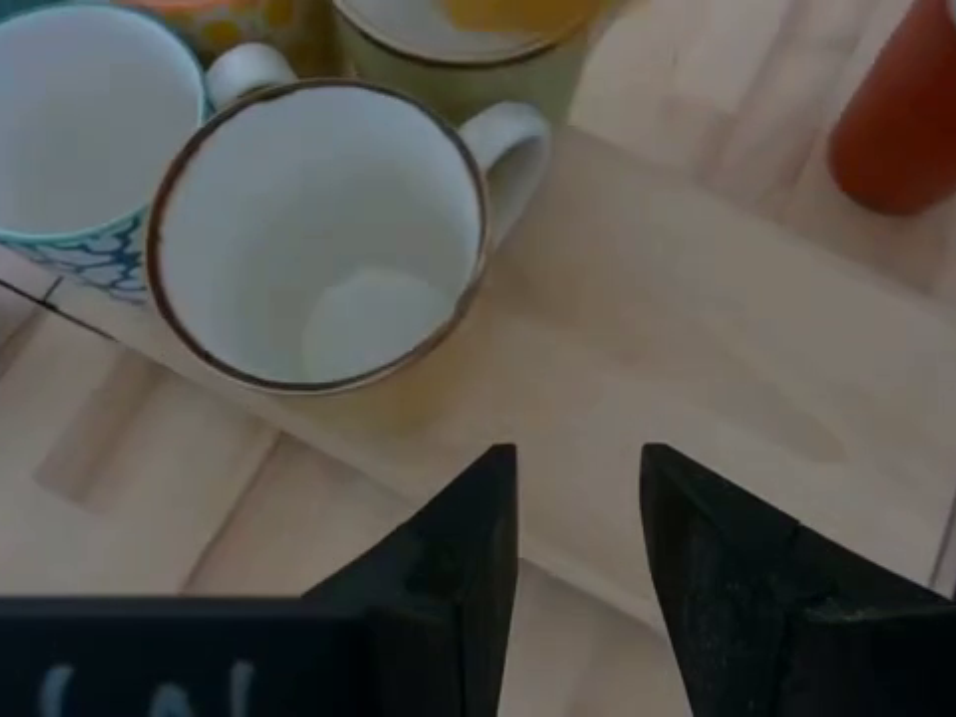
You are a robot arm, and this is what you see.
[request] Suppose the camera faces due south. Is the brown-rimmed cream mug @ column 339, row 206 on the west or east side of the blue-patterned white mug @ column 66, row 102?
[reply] west
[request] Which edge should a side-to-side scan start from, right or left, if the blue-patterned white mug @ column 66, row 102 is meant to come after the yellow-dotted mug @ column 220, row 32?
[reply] right
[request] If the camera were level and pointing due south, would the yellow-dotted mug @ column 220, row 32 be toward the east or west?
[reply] east
